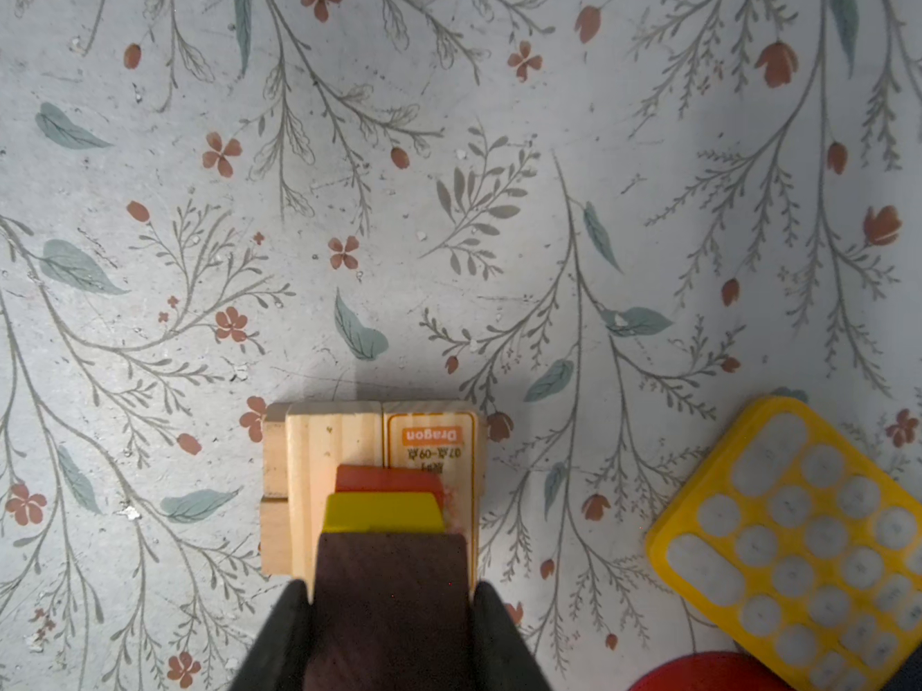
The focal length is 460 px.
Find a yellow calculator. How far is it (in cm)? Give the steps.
Location: (801, 549)
Opposite edges: (760, 660), (904, 491)
Apparent size = sqrt((904 - 760)^2 + (660 - 491)^2) = 222 px
Real size ≈ 8.5 cm
Depth = focal length * real size / apparent size = 460 * 8.5 / 222 = 17.6 cm
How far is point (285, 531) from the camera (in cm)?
15.7
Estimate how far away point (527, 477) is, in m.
0.19
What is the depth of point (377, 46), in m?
0.17
